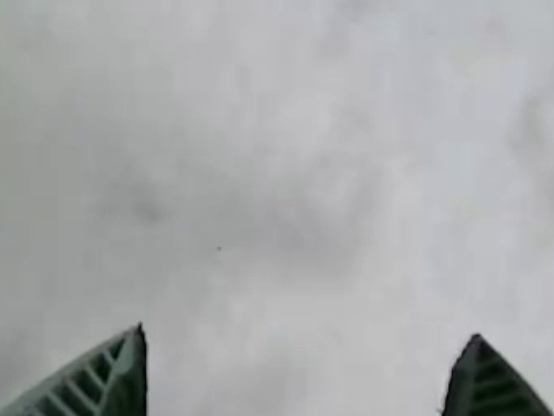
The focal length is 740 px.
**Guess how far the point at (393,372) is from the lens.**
145 mm

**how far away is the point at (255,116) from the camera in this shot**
139 mm

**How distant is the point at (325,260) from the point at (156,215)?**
33 mm

